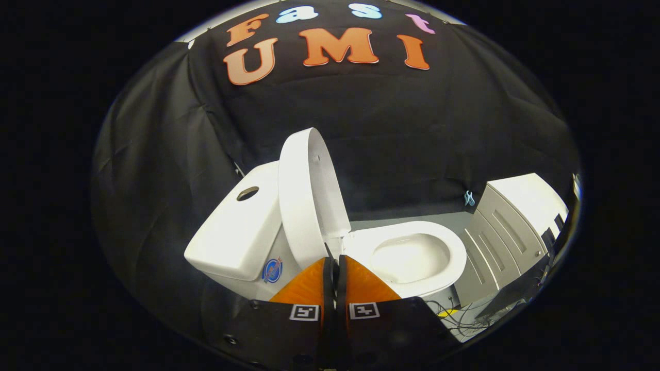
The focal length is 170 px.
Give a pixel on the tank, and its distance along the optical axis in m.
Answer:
(232, 232), 0.204 m

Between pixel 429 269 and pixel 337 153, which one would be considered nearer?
pixel 429 269

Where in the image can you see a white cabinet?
(510, 221)

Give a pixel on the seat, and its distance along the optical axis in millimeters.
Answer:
[454, 242], 458 millimeters

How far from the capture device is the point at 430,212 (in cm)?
126.8

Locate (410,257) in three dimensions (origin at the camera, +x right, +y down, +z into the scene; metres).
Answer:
(0.282, 0.282, 0.543)

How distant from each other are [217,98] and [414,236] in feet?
4.516

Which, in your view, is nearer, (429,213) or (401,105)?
(401,105)

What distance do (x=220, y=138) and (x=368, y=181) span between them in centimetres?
104.5

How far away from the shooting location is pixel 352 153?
1.001 metres

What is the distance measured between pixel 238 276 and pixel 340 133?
0.927m

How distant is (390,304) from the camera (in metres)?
0.063

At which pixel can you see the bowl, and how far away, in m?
(410, 257), 0.544 m

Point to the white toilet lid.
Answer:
[304, 196]

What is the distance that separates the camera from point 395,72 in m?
0.654

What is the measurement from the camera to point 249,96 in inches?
29.34

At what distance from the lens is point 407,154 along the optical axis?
0.982 m

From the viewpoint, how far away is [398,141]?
0.930m

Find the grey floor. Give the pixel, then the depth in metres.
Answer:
(440, 219), 1.188 metres

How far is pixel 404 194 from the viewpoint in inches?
47.07

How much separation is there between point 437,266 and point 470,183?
1.004 m

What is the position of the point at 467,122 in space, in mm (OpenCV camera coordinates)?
(895, -541, 771)

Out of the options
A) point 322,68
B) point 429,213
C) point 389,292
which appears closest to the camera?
point 389,292
